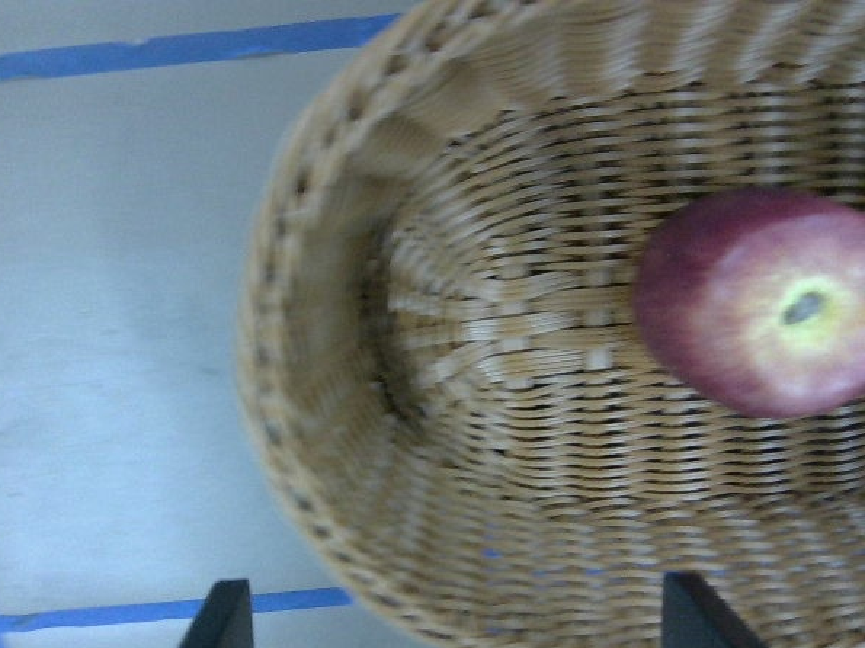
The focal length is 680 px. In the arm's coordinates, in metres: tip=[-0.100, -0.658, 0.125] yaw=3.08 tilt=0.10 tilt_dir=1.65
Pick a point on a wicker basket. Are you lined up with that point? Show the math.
Wicker basket: at (476, 439)
Where the gripper would land: (427, 429)
Offset right in the image ≈ 0.020 m
Offset up in the image ≈ -0.005 m
Image right, in the arm's axes = (cos(yaw), sin(yaw)) = (cos(3.08), sin(3.08)) = (-0.998, 0.062)
Image up, in the arm's axes = (-sin(yaw), cos(yaw)) = (-0.062, -0.998)
Move = offset right × image right + offset up × image up = 0.020 × (-0.998, 0.062) + (-0.005) × (-0.062, -0.998) = (-0.020, 0.006) m
New position = tip + move = (-0.100, -0.658) + (-0.020, 0.006) = (-0.120, -0.652) m
Distance to move = √((-0.020)² + 0.006²) = 0.021 m
Lined up (within 0.02 m)? 0.021 ≥ 0.02, so no
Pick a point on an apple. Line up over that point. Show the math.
Apple: at (750, 289)
Where the gripper would land: (427, 429)
Offset right in the image ≈ 0.092 m
Offset up in the image ≈ 0.064 m
Image right, in the arm's axes = (cos(yaw), sin(yaw)) = (cos(3.08), sin(3.08)) = (-0.998, 0.062)
Image up, in the arm's axes = (-sin(yaw), cos(yaw)) = (-0.062, -0.998)
Move = offset right × image right + offset up × image up = 0.092 × (-0.998, 0.062) + 0.064 × (-0.062, -0.998) = (-0.096, -0.058) m
New position = tip + move = (-0.100, -0.658) + (-0.096, -0.058) = (-0.196, -0.716) m
Distance to move = √((-0.096)² + (-0.058)²) = 0.112 m
Already lined up (within 0.02 m)? 0.112 ≥ 0.02, so no
